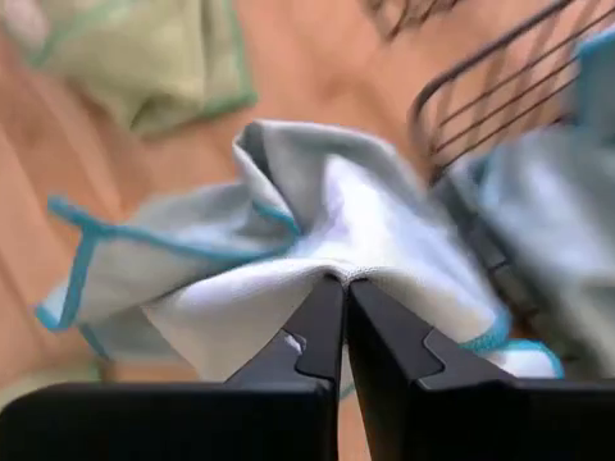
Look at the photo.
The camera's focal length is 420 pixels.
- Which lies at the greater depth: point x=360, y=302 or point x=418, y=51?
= point x=418, y=51
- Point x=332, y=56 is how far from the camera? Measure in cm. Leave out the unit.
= 32
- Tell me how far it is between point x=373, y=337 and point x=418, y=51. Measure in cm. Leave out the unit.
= 29
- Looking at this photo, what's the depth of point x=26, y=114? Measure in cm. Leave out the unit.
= 34
